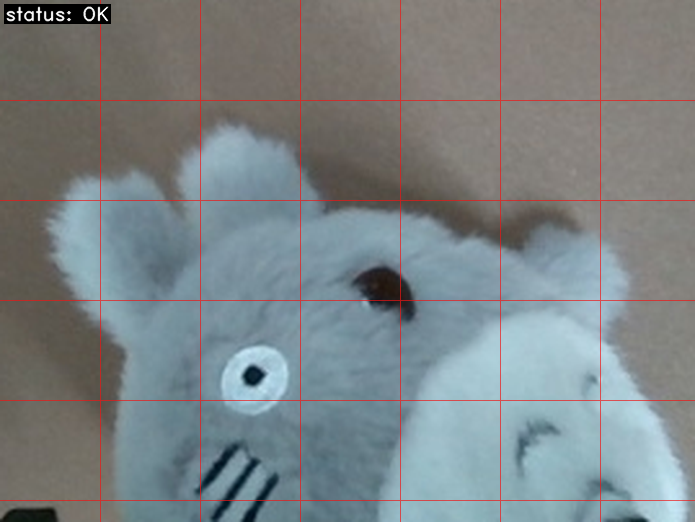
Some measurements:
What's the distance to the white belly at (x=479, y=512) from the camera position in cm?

The white belly at (x=479, y=512) sits about 14.1 cm away.

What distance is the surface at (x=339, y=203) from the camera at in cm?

Its depth is about 18.7 cm.

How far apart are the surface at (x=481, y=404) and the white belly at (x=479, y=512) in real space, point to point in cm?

approx 1.5 cm

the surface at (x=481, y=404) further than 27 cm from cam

no

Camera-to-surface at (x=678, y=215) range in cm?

It's roughly 19.1 cm from the lens.

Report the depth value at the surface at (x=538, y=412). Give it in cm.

Roughly 14.6 cm from the viewpoint.

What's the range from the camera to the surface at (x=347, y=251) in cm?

15.0 cm from the camera.

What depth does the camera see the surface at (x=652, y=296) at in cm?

Maybe 19.4 cm.

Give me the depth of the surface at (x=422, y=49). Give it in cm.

Maybe 18.1 cm.

